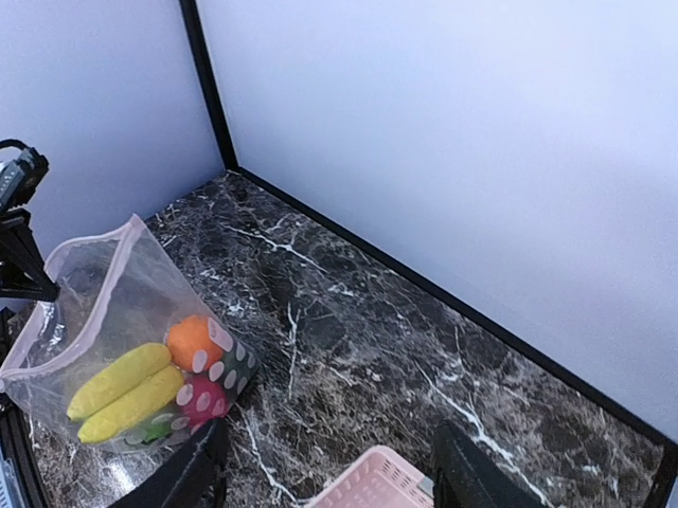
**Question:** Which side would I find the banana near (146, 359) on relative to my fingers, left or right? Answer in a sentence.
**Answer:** The answer is left.

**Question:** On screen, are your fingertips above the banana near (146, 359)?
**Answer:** No.

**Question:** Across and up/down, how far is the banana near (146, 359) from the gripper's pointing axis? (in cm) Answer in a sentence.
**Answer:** Go 17.8 cm left and 13.9 cm down.

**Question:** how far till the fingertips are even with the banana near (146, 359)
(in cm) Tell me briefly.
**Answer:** 17.5 cm forward.

